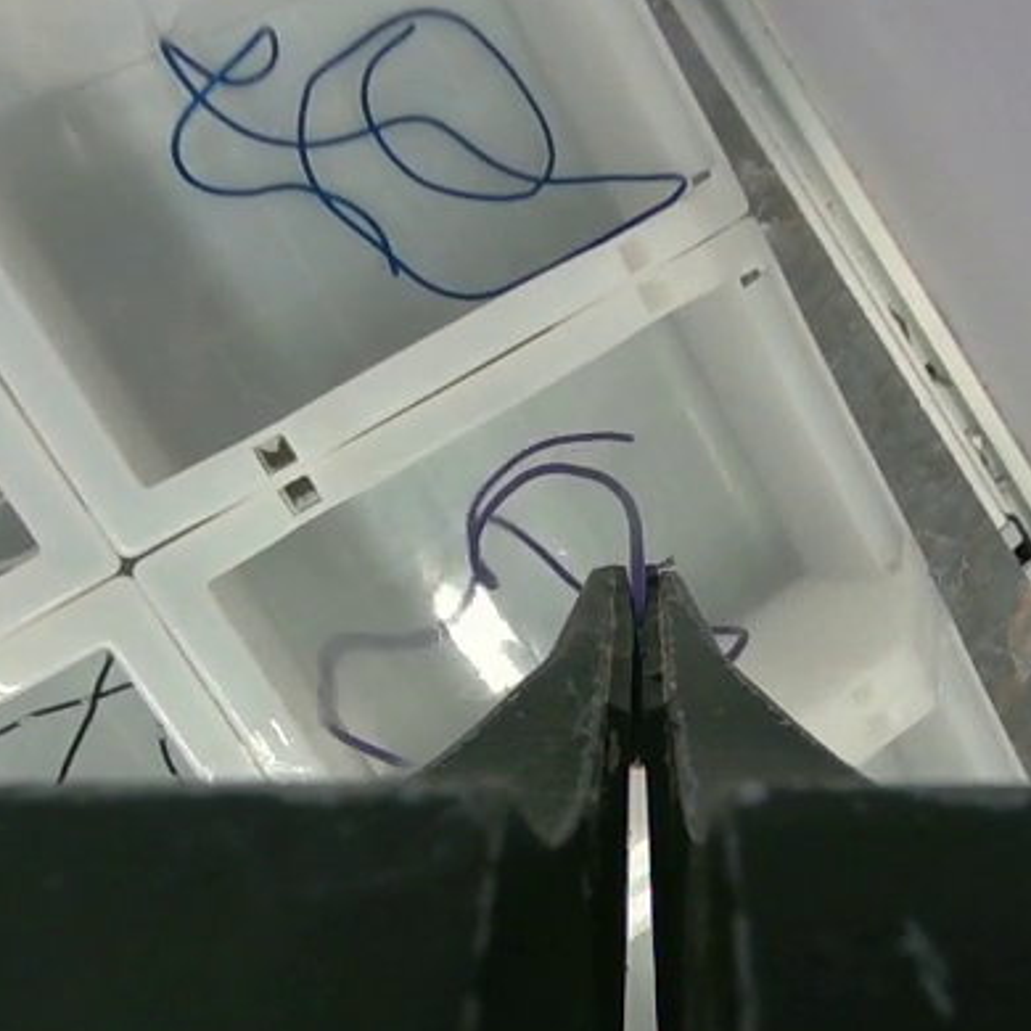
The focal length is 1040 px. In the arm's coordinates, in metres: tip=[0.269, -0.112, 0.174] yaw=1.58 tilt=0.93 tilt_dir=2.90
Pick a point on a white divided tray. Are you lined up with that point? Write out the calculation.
White divided tray: at (101, 72)
Going straight down, the gripper lands at: (468, 541)
Gap right in the picture ≈ -0.094 m
Gap up in the picture ≈ 0.122 m
Picture right, in the arm's axes = (cos(yaw), sin(yaw)) = (cos(1.58), sin(1.58)) = (-0.009, 1.000)
Picture up, in the arm's axes = (-sin(yaw), cos(yaw)) = (-1.000, -0.009)
Move = gap right * picture right + gap up * picture up = -0.094 * (-0.009, 1.000) + 0.122 * (-1.000, -0.009) = (-0.121, -0.095) m
Target = tip + move = (0.269, -0.112) + (-0.121, -0.095) = (0.148, -0.207) m
Length of the move = sqrt((-0.121)^2 + (-0.095)^2) = 0.154 m
Lined up (within 0.02 m)? 0.154 >= 0.02, so no
